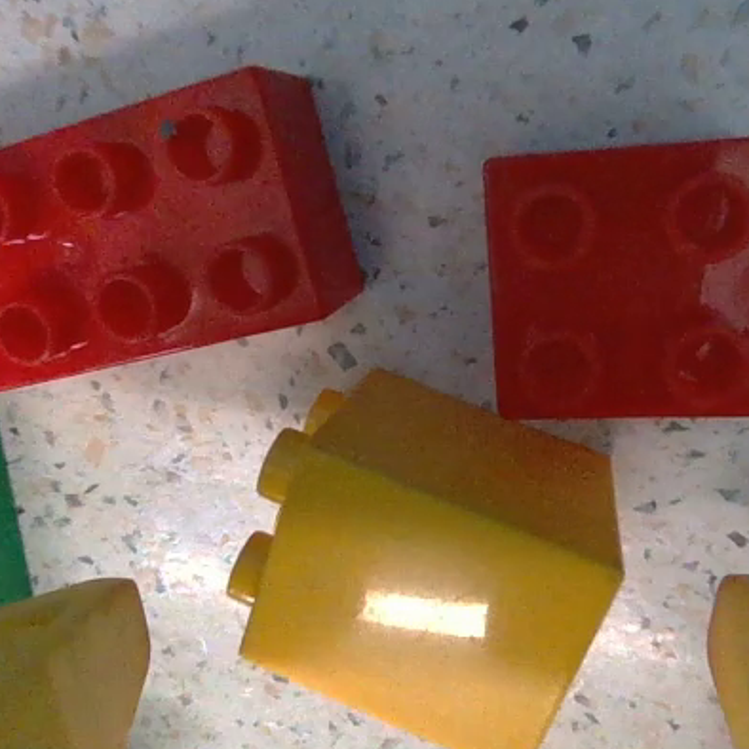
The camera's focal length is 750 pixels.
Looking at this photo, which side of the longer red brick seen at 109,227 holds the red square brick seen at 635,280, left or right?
right
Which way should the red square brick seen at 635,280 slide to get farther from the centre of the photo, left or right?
right
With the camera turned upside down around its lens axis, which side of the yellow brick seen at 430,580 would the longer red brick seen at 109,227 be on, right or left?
right
